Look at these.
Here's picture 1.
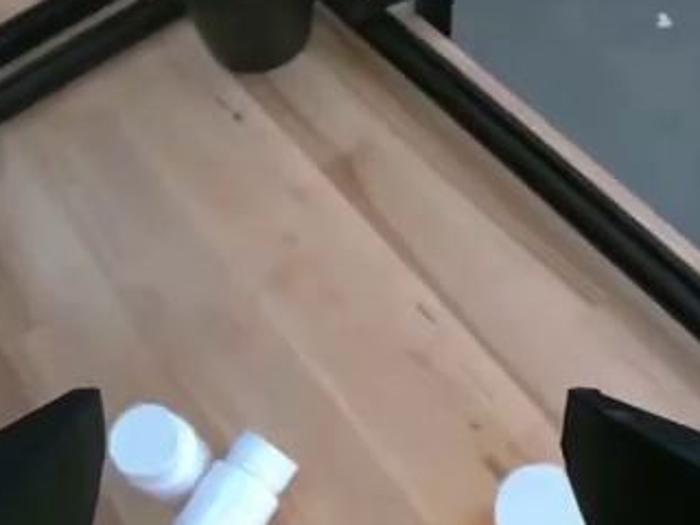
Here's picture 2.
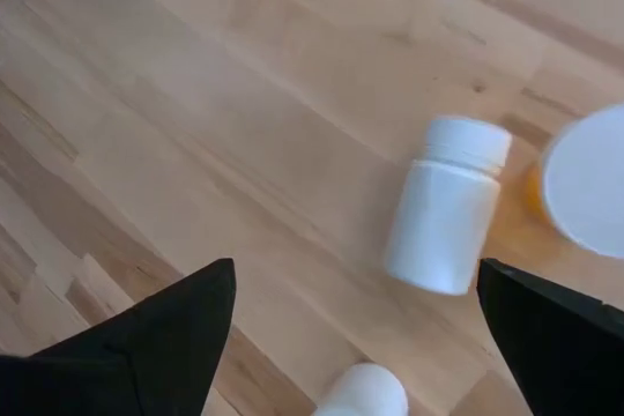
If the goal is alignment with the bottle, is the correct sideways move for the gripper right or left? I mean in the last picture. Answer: right
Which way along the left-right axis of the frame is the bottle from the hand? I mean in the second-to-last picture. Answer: left
